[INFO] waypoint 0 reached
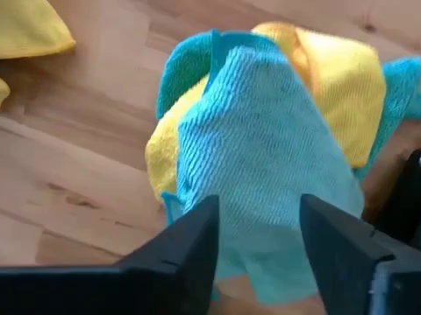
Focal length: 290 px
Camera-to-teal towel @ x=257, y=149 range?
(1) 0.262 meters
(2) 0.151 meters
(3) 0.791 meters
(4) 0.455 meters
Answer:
(2) 0.151 meters
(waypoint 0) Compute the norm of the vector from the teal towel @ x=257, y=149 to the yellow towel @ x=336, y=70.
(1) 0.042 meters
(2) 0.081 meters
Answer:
(2) 0.081 meters
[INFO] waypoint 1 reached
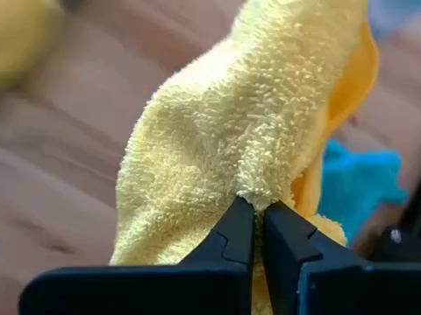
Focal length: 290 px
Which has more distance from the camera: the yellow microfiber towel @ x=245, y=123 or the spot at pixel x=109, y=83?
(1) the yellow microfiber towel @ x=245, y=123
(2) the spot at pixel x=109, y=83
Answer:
(2) the spot at pixel x=109, y=83
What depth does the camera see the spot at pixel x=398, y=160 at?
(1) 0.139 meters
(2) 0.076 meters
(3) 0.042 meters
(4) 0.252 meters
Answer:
(4) 0.252 meters
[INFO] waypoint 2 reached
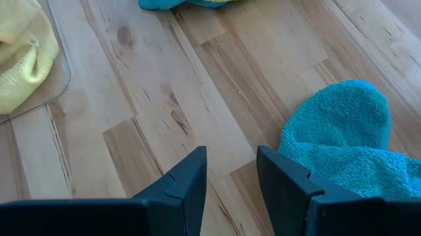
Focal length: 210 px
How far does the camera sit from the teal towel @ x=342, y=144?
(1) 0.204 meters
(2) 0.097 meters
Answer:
(1) 0.204 meters
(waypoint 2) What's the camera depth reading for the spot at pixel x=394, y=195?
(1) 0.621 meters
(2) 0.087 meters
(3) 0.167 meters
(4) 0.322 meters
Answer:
(3) 0.167 meters
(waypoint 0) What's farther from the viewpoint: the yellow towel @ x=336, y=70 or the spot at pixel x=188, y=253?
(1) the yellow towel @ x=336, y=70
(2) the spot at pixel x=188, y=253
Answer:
(1) the yellow towel @ x=336, y=70
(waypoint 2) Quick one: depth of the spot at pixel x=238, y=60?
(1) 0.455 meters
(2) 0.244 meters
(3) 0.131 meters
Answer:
(2) 0.244 meters
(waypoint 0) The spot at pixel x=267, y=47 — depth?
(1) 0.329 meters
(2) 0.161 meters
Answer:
(2) 0.161 meters
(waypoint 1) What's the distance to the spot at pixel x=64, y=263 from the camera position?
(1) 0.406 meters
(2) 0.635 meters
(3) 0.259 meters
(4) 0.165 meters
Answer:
(3) 0.259 meters
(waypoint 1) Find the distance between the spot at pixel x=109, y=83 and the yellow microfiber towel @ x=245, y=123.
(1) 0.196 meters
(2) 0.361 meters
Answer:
(1) 0.196 meters
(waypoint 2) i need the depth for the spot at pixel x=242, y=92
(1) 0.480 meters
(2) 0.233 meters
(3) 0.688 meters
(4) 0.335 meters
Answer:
(2) 0.233 meters
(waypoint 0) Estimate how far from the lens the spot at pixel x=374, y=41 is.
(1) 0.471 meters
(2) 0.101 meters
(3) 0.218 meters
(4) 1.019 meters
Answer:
(3) 0.218 meters
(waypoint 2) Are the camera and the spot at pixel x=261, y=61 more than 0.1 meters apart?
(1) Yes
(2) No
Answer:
(1) Yes
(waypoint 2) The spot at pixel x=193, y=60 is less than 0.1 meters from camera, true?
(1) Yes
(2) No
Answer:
(2) No
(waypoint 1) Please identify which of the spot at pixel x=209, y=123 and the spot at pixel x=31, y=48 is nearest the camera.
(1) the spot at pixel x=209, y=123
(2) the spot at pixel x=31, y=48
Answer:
(1) the spot at pixel x=209, y=123
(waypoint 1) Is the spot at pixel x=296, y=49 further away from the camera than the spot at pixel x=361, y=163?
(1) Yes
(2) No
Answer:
(2) No
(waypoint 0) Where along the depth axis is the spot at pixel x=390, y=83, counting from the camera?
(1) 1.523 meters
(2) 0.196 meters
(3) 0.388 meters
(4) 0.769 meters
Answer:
(2) 0.196 meters
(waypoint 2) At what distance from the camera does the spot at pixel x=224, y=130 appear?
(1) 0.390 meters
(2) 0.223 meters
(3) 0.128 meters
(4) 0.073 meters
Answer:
(2) 0.223 meters
